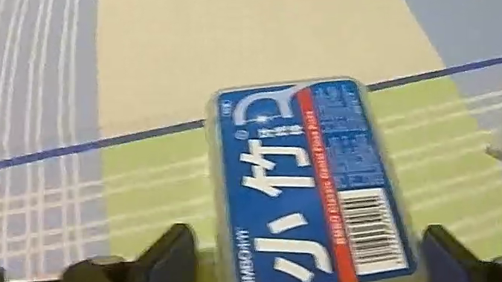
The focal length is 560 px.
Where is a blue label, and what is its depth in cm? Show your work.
Position in the image: (314, 217)
Edge pixels: (225, 197), (387, 176)
Size in pixels = sqrt((387 - 225)^2 + (197 - 176)^2) = 163 px
Actual size ≈ 4.4 cm
Depth = focal length * actual size / size in pixels = 560 * 4.4 / 163 = 15.1 cm
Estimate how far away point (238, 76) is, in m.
0.23
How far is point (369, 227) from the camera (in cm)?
13.9
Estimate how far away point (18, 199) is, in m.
0.18
